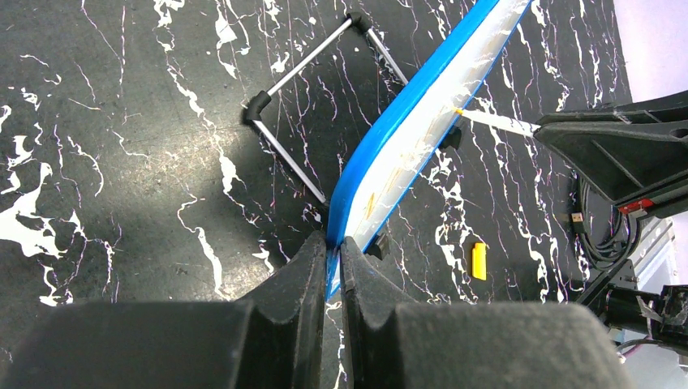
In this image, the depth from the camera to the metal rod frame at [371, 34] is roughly 33.2 cm.
